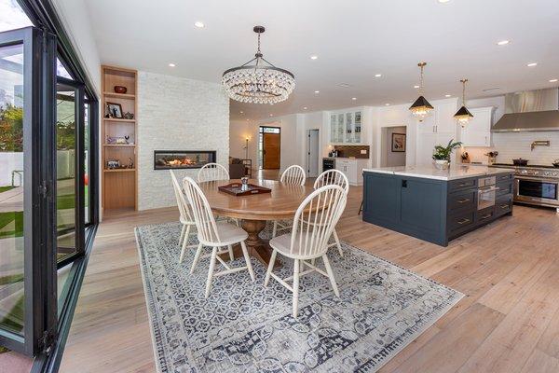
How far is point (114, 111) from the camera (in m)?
4.984
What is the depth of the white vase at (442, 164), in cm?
447.9
